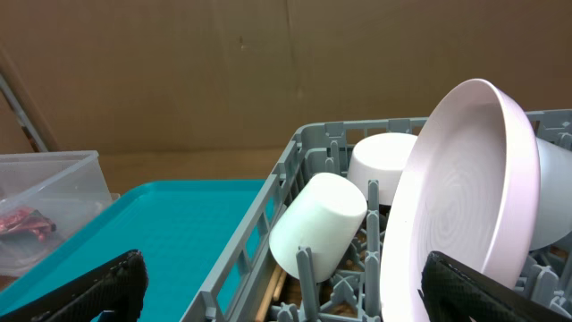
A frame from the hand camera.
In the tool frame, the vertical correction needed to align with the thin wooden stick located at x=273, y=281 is 16 cm down.
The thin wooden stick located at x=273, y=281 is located 21 cm from the end effector's fingertips.
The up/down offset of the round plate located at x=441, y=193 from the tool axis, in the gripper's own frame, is 5 cm down.
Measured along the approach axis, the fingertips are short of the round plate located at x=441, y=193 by 14 cm.
